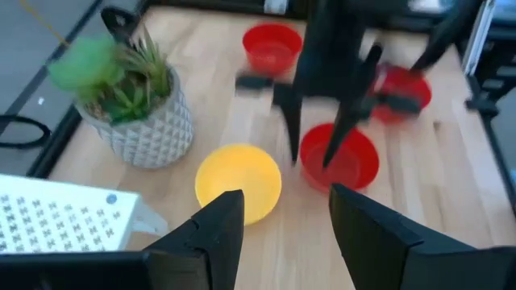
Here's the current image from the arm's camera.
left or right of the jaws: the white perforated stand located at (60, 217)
left
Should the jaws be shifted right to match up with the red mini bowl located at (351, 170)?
yep
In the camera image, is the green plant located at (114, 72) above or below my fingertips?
above
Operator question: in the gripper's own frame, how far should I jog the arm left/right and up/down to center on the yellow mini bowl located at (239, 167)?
left by 4.4 centimetres and down by 11.0 centimetres
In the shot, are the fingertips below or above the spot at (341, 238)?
above
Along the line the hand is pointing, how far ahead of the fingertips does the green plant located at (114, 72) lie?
~22.1 centimetres
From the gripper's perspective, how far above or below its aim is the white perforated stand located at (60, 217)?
down by 8.7 centimetres
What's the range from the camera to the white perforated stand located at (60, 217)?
~24.0 centimetres
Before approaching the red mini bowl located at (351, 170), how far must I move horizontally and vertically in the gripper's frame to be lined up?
right by 13.7 centimetres and down by 12.3 centimetres
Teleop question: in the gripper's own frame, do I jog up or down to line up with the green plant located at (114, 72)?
up
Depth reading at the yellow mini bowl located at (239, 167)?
~40.0 centimetres
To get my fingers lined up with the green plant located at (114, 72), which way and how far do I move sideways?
left by 18.4 centimetres
